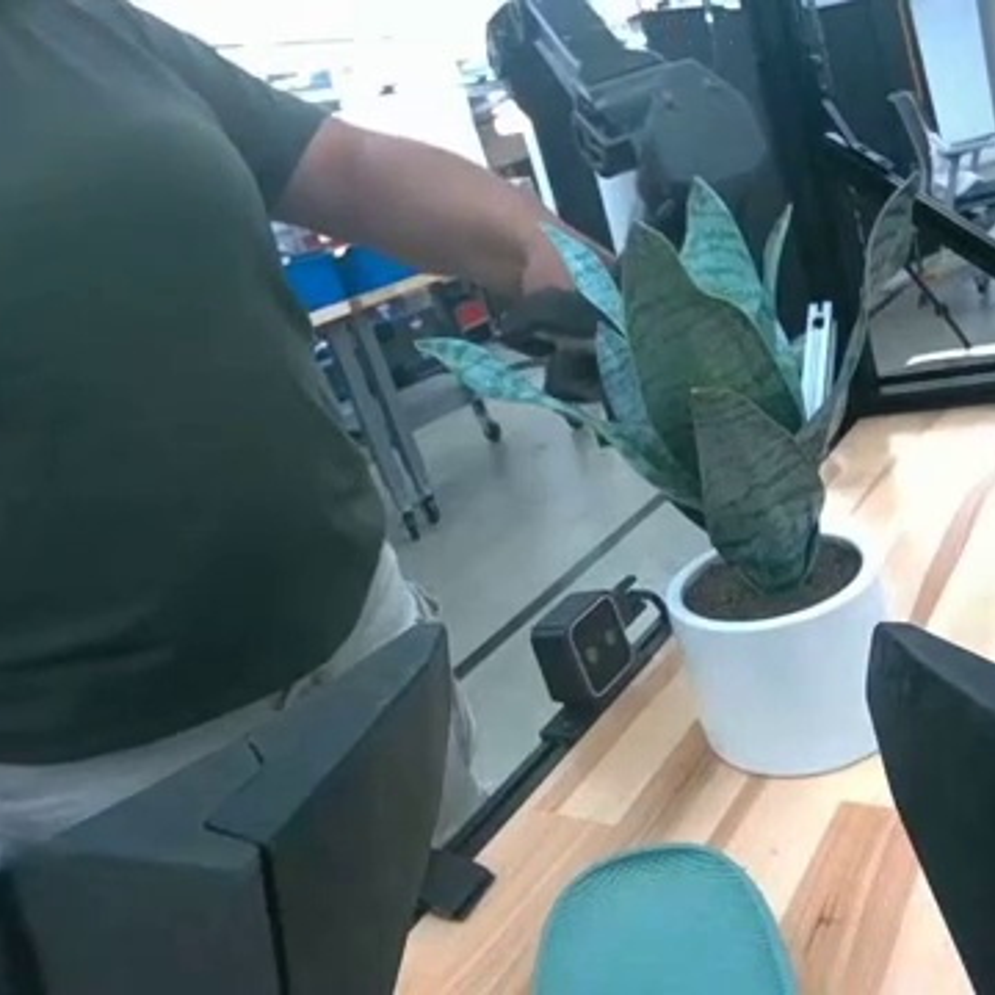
Question: For a person standing where the camera is and facing the same way, which hand, right or left, is nearer to the white pot at (780, 667)?
A: left
B: right
Answer: B

Question: Would you need to add to the white pot at (780, 667)'s x-coordinate to reach the centre's x?
A: no
B: yes
Answer: A

